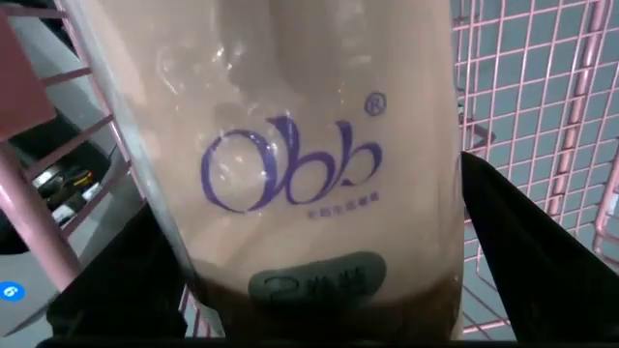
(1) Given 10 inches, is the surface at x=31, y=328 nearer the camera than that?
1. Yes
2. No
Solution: 2. No
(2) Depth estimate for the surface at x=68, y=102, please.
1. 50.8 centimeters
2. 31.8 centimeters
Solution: 1. 50.8 centimeters
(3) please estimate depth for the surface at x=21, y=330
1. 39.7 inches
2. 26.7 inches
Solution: 2. 26.7 inches
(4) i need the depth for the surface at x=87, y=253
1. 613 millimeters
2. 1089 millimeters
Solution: 1. 613 millimeters
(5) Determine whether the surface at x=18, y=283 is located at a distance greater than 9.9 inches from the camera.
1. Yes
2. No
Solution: 1. Yes
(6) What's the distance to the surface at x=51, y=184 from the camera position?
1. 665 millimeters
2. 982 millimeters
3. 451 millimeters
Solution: 1. 665 millimeters
